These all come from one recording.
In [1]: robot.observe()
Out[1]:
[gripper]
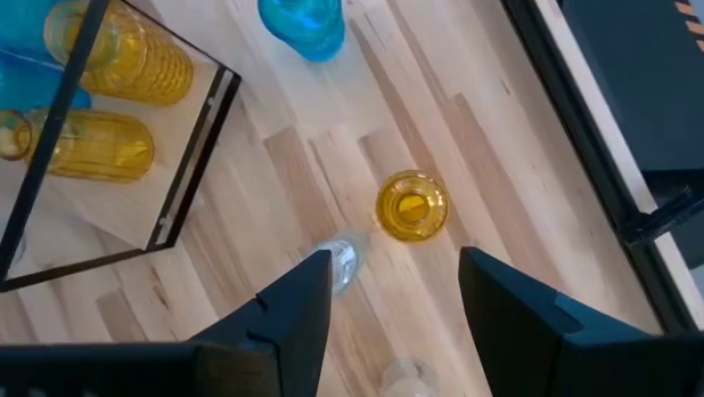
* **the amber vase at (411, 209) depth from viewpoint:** 28.1 centimeters
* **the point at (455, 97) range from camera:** 36.3 centimeters
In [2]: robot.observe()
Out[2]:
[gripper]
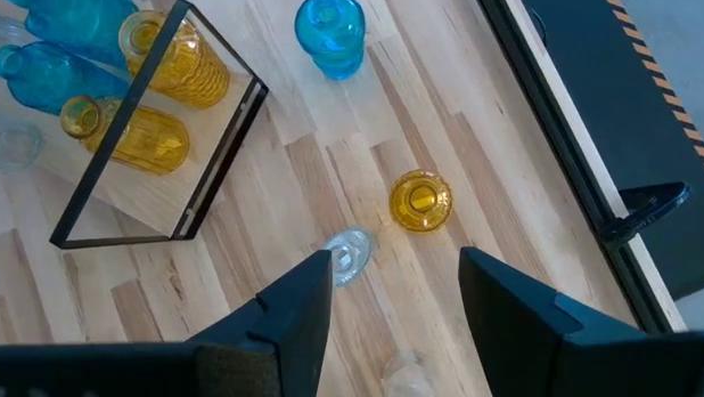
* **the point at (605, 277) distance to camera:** 38.8 centimeters
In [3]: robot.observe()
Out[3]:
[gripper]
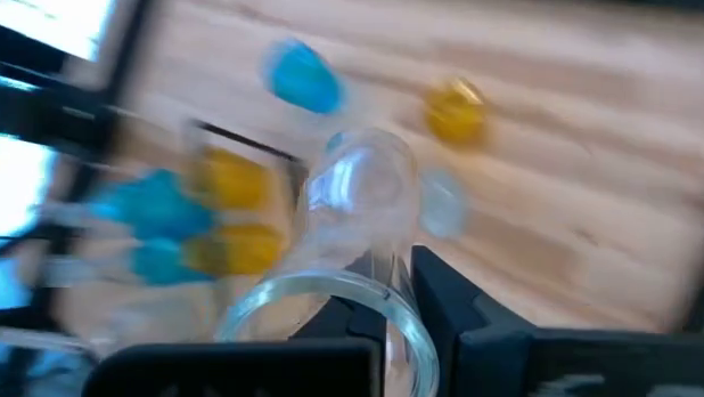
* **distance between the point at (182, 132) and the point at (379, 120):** 35.2 centimeters
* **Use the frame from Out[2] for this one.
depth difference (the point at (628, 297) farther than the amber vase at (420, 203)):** 5.9 centimeters
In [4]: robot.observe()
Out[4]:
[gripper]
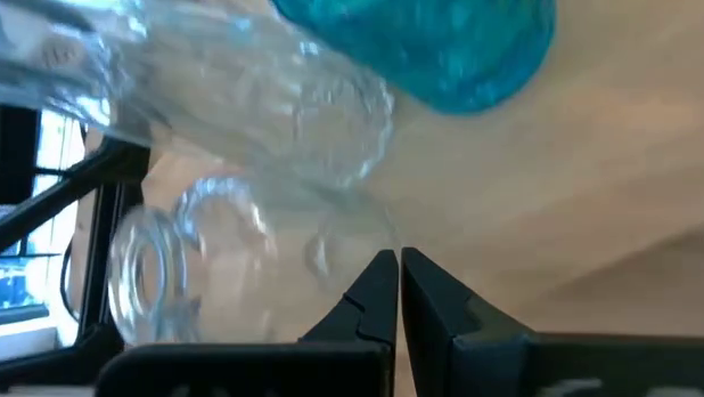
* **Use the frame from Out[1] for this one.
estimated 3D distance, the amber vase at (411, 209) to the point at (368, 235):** 10.9 centimeters
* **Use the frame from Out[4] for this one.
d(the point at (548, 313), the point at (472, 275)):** 2.9 centimeters
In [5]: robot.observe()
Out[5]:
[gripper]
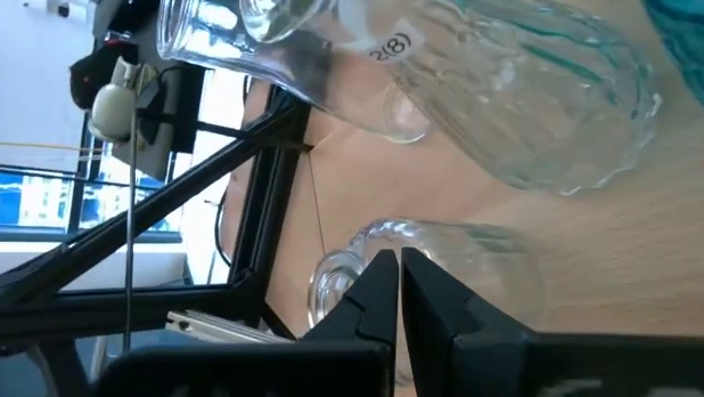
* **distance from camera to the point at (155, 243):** 319.6 centimeters
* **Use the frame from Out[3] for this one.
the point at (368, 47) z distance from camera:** 48.8 centimeters
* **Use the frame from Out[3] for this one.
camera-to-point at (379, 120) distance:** 47.1 centimeters
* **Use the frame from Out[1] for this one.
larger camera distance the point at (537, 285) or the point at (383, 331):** The point at (383, 331)
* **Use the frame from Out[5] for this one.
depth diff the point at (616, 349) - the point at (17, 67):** -212.4 centimeters
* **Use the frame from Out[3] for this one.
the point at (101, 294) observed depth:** 60.6 centimeters
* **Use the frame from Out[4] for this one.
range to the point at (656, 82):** 11.2 centimeters
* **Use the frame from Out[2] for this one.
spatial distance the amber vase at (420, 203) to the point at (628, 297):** 26.2 centimeters
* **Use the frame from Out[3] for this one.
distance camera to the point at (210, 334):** 49.7 centimeters
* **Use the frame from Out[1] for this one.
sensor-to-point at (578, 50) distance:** 34.0 centimeters
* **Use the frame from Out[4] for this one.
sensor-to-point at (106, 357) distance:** 39.7 centimeters
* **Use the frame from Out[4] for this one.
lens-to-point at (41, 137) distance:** 61.9 centimeters
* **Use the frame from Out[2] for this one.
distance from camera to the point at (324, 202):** 43.0 centimeters
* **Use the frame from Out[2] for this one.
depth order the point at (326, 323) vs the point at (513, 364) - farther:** The point at (326, 323)
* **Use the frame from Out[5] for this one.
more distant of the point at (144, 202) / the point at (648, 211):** The point at (144, 202)
